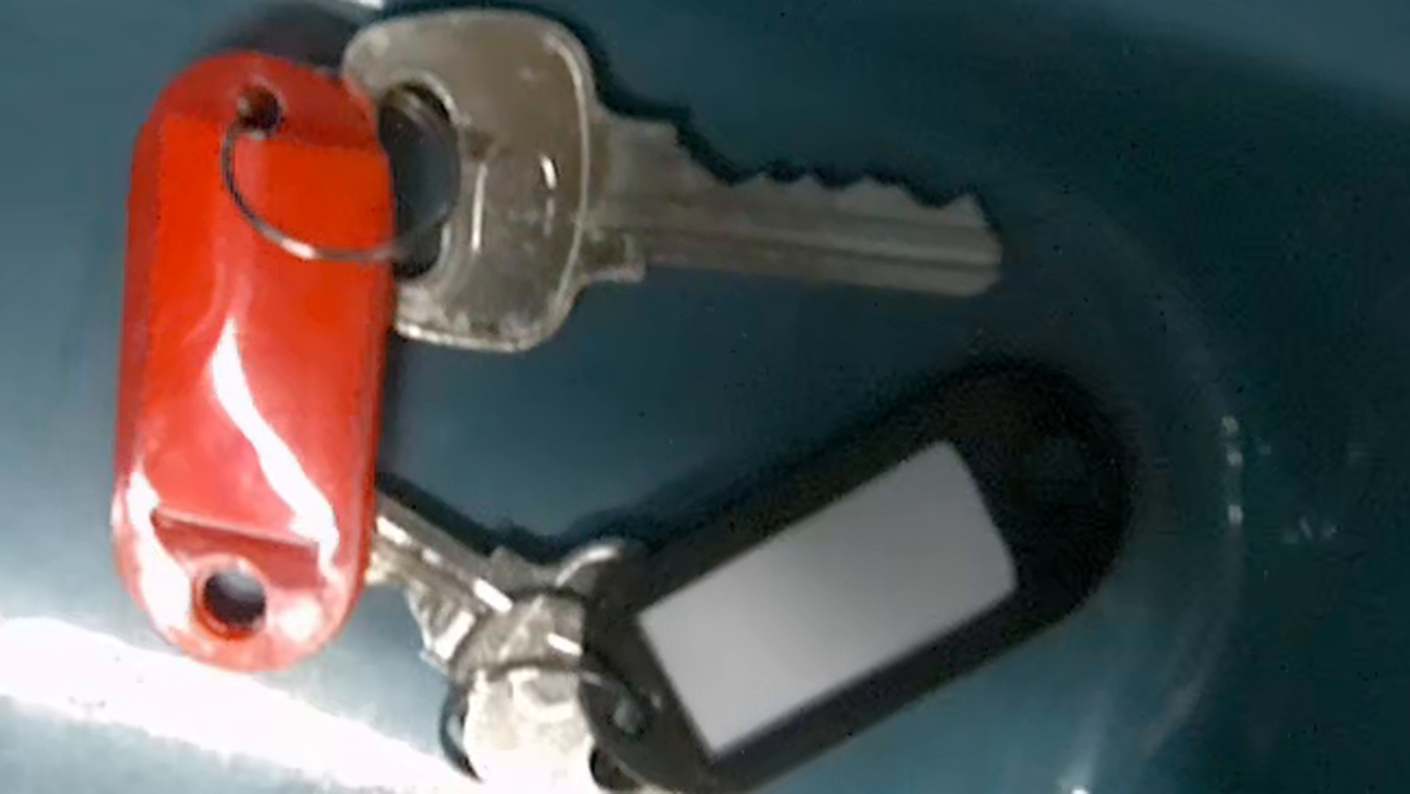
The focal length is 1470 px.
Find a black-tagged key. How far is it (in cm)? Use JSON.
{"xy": [932, 540], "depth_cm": 12.0}
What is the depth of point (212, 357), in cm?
11.3
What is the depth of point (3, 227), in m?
0.120
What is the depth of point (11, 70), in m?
0.116
